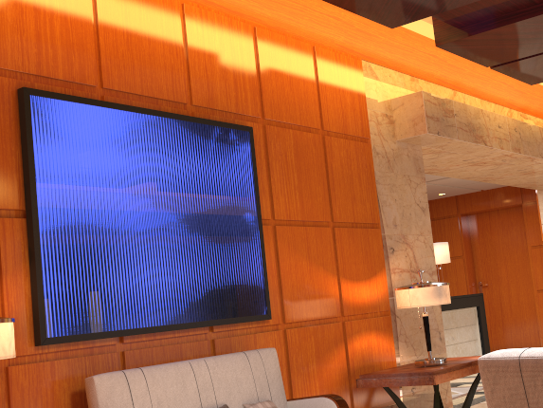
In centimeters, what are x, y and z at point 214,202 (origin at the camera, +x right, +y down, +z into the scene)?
(-40, -1, 592)

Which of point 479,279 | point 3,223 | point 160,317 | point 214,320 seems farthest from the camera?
point 479,279

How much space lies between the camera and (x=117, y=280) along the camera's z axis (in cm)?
514

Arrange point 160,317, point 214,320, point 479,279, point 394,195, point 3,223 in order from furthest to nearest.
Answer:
point 479,279 → point 394,195 → point 214,320 → point 160,317 → point 3,223

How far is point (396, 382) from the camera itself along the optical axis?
6.50 metres

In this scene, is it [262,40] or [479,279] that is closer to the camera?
[262,40]

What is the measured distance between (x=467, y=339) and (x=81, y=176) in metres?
8.54

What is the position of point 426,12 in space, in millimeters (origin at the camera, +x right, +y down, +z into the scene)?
(1169, -1435, 6276)

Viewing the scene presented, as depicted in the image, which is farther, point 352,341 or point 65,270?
point 352,341

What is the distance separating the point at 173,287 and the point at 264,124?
173cm

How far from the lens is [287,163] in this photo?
675 cm

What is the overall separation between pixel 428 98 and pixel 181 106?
316 centimetres

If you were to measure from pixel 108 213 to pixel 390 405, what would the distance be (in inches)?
139

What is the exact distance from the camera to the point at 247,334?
608cm

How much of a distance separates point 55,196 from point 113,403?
3.99 feet

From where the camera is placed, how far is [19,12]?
497 centimetres

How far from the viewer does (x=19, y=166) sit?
15.7 ft

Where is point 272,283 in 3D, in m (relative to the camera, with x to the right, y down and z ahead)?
(0.01, 0.60, 6.36)

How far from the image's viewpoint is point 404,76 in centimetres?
863

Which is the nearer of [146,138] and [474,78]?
[146,138]

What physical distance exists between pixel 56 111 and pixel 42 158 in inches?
12.5

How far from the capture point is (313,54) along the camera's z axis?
733cm

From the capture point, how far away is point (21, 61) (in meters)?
4.92
